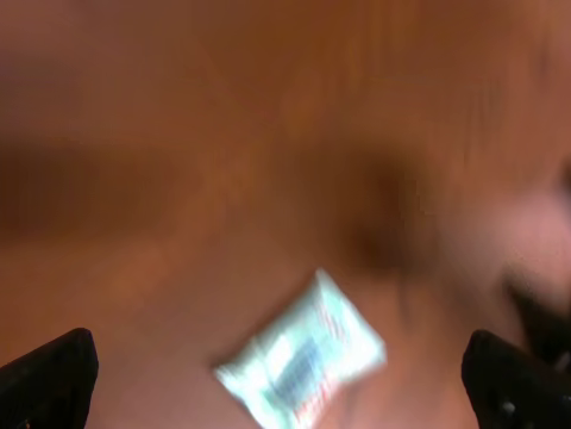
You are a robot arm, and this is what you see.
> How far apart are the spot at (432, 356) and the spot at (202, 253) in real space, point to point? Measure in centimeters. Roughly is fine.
25 cm
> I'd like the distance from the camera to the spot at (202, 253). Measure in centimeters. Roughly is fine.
34 cm
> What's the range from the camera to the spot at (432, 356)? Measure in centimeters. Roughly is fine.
39 cm
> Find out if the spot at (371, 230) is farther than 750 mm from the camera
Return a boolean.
false
